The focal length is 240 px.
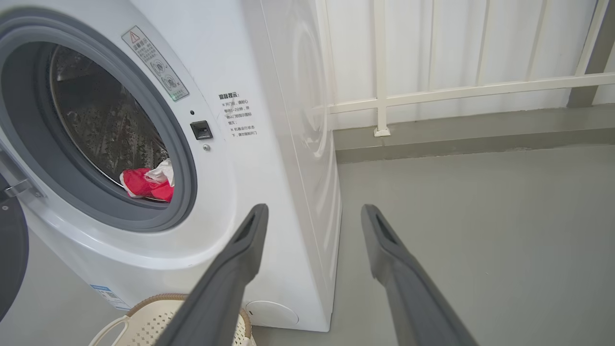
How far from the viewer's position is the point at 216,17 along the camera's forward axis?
0.20 metres

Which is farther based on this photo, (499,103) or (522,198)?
(499,103)

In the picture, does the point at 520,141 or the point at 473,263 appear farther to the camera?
the point at 520,141

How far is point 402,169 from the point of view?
39.63 inches

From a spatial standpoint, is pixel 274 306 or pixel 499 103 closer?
pixel 274 306

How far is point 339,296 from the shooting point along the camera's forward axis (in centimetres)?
57.8

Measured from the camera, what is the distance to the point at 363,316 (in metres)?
0.53

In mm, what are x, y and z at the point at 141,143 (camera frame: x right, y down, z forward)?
(-474, -144, 664)

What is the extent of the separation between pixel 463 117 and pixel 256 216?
136.9 cm

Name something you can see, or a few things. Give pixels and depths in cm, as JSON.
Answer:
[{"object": "white washing machine", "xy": [269, 158], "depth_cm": 26.9}, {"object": "white railing", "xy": [432, 91], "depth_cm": 104.5}, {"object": "cream basket", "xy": [158, 319], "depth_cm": 51.4}]

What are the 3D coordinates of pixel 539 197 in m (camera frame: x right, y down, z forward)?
(0.730, 0.010, 0.715)

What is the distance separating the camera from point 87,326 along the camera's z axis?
2.102 feet

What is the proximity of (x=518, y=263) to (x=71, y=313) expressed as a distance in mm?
1263

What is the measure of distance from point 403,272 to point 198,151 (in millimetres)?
298

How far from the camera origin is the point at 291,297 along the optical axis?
430 millimetres

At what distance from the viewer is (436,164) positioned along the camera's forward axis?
988 mm

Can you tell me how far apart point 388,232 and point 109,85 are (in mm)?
784

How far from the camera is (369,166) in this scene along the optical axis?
1079 millimetres
